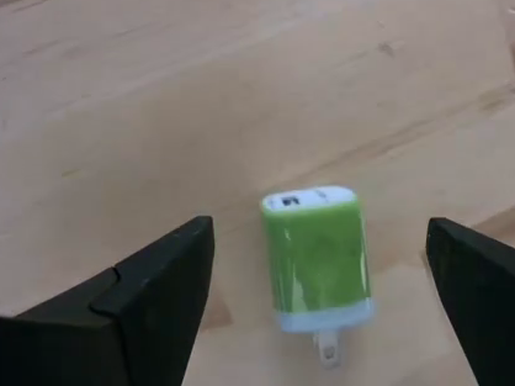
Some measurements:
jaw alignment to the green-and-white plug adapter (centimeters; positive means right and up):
-0.1, -0.3
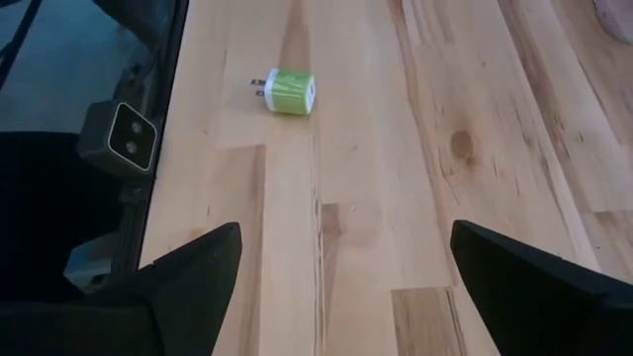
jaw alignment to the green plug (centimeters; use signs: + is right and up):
-3.8, 3.2
